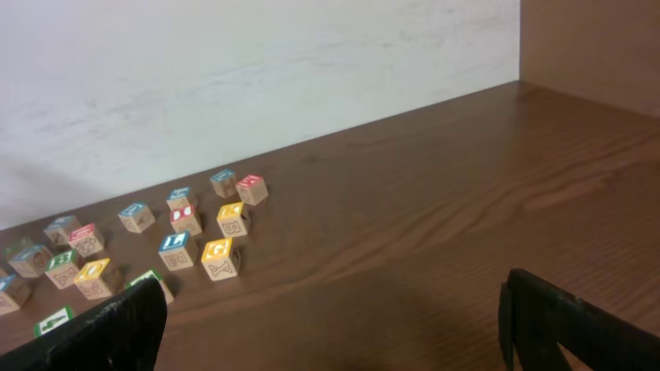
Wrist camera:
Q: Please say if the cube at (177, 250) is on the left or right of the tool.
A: Left, no doubt.
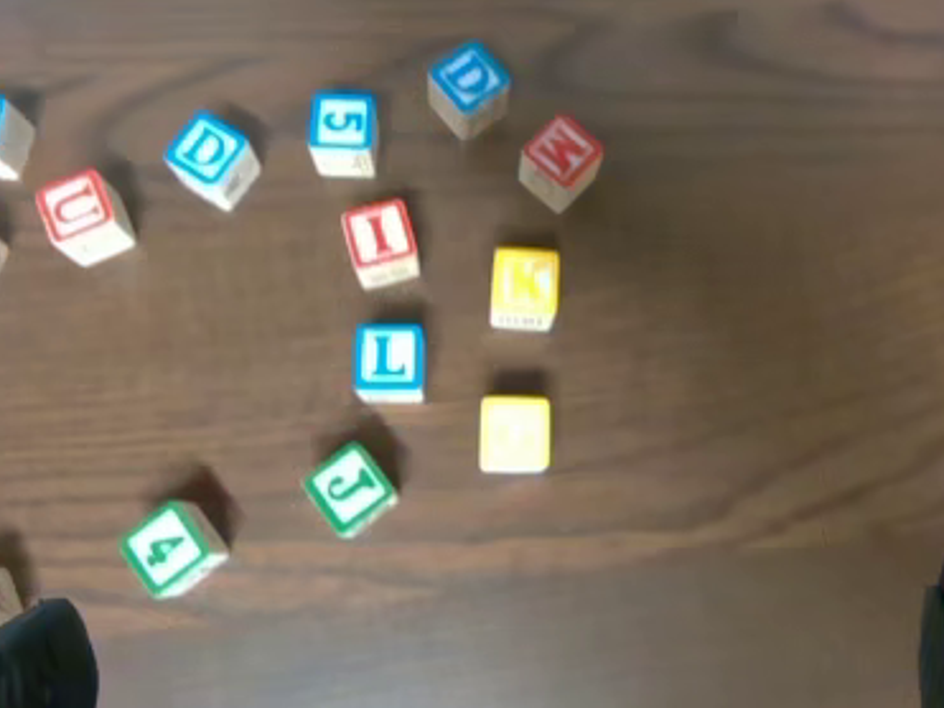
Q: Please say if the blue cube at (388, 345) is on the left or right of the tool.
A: Left, no doubt.
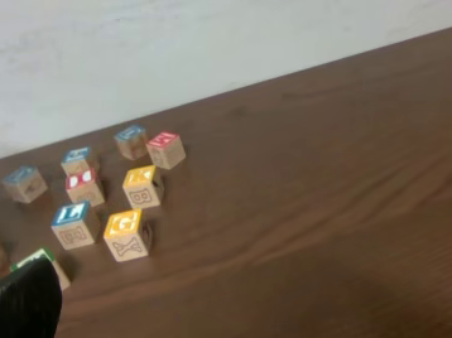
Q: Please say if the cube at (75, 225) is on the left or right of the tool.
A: Left, no doubt.
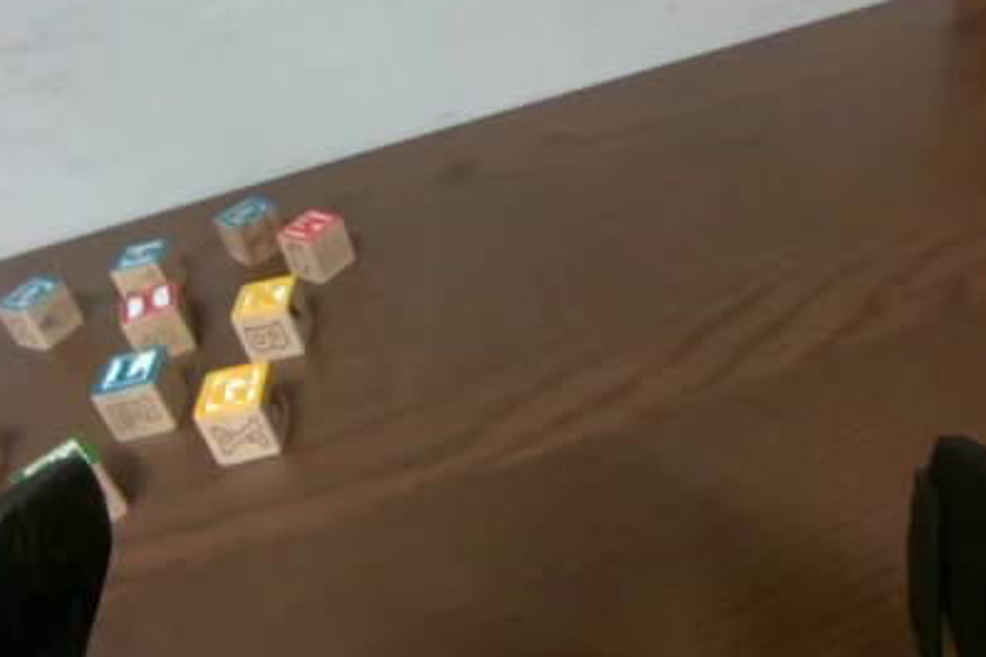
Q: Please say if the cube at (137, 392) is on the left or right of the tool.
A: Left, no doubt.
